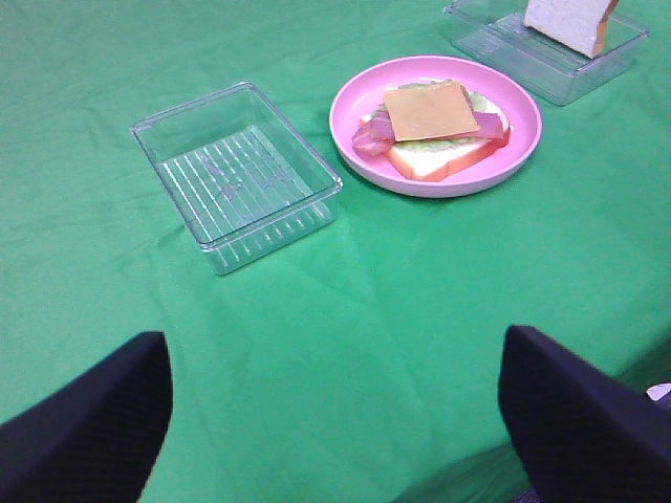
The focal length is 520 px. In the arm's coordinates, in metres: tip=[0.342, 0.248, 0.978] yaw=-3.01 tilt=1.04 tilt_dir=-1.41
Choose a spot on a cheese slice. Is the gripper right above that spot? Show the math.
Cheese slice: at (434, 110)
Where the gripper would land: below the image
Offset right in the image: about 0.096 m
Offset up in the image: about 0.369 m
Image right, in the arm's axes = (cos(yaw), sin(yaw)) = (cos(-3.01), sin(-3.01)) = (-0.991, -0.131)
Image up, in the arm's axes = (-sin(yaw), cos(yaw)) = (0.131, -0.991)
Move = offset right * image right + offset up * image up = 0.096 * (-0.991, -0.131) + 0.369 * (0.131, -0.991) = (-0.047, -0.378) m
New position = tip + move = (0.342, 0.248) + (-0.047, -0.378) = (0.295, -0.130) m
Distance to move = sqrt((-0.047)^2 + (-0.378)^2) = 0.381 m
Lined up (within 0.02 m)? 0.381 >= 0.02, so no
